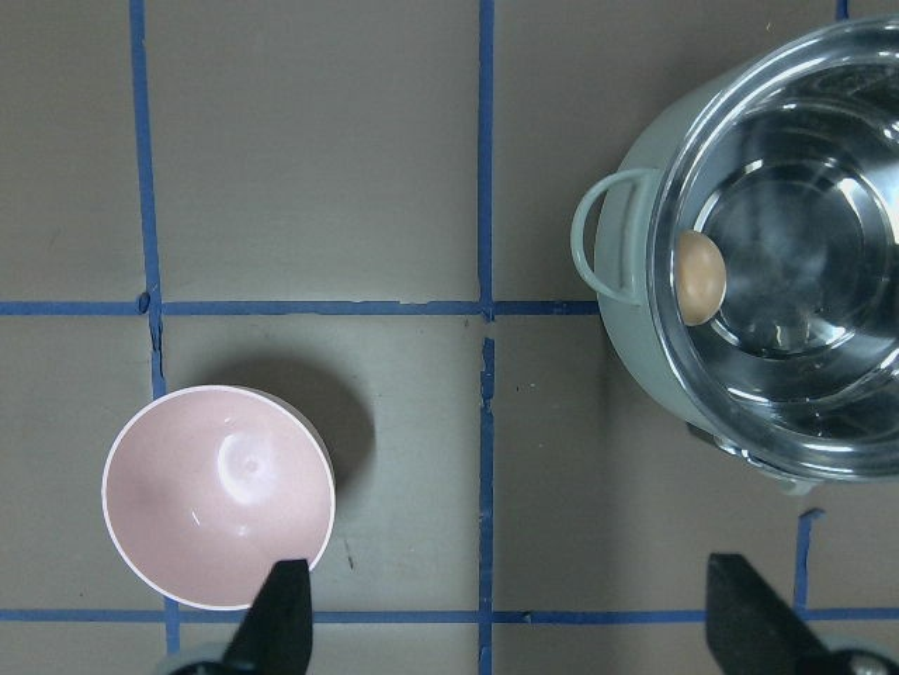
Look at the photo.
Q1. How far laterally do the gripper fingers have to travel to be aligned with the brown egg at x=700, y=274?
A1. right: 0.132 meters

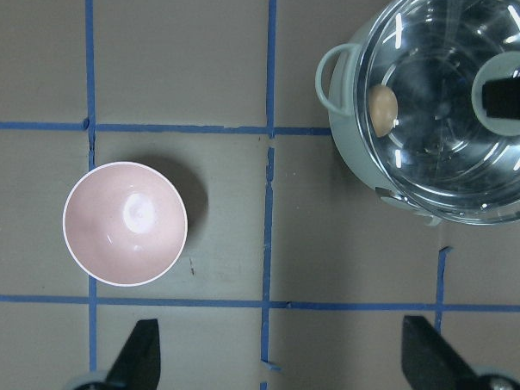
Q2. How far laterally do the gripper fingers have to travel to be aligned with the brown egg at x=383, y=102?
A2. right: 0.139 meters

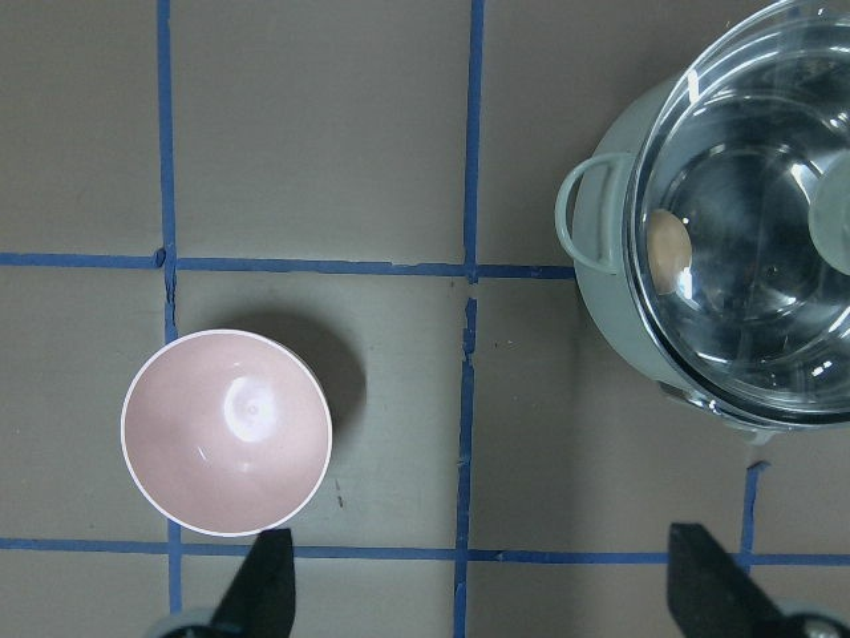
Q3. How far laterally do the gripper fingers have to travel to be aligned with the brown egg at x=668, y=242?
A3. right: 0.145 meters

